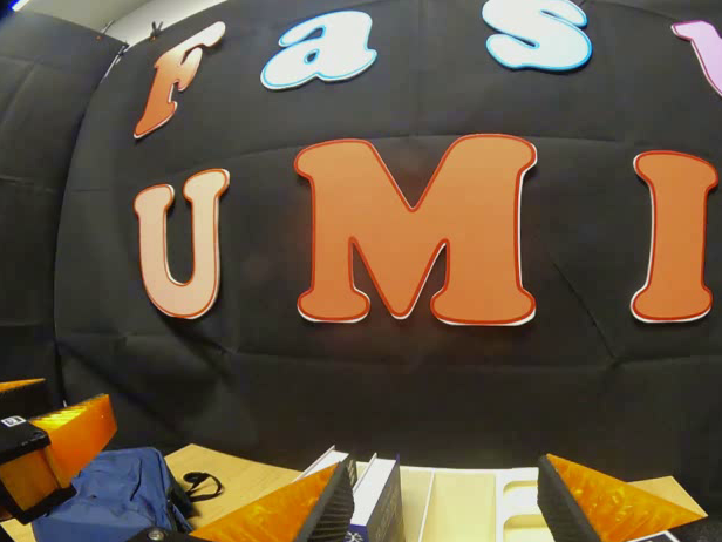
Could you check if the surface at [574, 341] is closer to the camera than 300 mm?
No.
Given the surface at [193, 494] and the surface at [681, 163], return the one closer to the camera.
The surface at [681, 163].
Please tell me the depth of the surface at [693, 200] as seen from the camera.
About 393 mm.
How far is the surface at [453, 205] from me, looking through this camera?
About 499 mm.
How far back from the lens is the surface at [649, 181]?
About 416 mm.
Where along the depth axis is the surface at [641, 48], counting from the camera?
About 413 mm.
